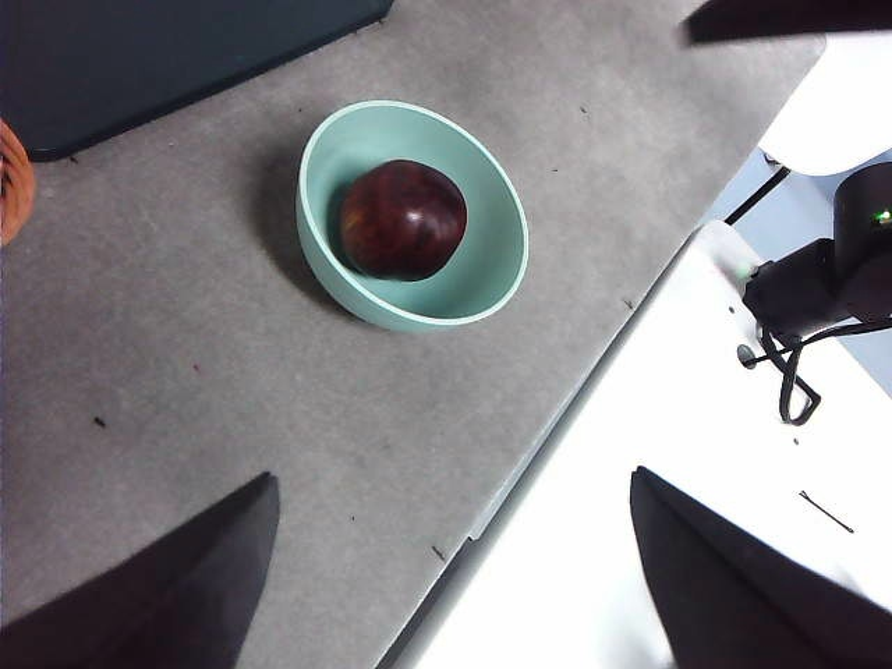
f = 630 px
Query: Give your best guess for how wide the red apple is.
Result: 6.1 centimeters
